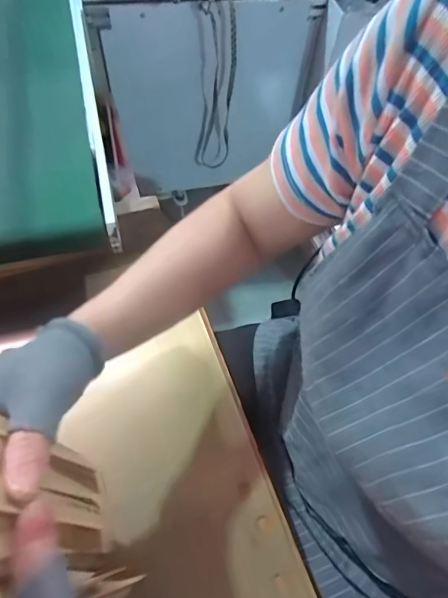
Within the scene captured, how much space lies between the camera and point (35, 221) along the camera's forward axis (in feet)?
3.22

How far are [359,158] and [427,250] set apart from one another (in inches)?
2.89

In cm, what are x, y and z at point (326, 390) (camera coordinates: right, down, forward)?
(7.3, 6.5, 28.3)

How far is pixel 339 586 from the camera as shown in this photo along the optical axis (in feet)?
1.36

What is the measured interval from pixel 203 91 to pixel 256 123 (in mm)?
180

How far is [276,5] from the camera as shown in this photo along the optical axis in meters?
0.77

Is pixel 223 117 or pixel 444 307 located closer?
pixel 444 307

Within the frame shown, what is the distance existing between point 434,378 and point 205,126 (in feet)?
2.93

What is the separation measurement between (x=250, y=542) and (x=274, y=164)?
0.35 meters

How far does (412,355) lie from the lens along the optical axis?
233 millimetres

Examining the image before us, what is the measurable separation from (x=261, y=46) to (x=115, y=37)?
30.1 cm

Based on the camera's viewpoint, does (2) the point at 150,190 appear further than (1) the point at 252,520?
Yes

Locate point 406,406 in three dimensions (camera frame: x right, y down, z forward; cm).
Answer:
(10.9, 6.3, 23.6)

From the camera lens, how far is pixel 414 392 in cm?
23.2

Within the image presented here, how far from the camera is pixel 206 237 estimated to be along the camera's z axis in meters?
0.35

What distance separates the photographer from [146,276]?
329 mm

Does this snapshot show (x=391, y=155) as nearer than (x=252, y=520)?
Yes

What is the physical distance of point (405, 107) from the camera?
207 millimetres

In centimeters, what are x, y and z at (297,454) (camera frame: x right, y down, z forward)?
(7.7, 16.1, 41.8)

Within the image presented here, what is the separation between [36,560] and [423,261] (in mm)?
241

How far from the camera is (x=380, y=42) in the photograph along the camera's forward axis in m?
0.21

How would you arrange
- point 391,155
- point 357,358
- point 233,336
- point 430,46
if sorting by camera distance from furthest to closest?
point 233,336
point 357,358
point 391,155
point 430,46

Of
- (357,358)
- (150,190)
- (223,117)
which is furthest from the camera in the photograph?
(150,190)
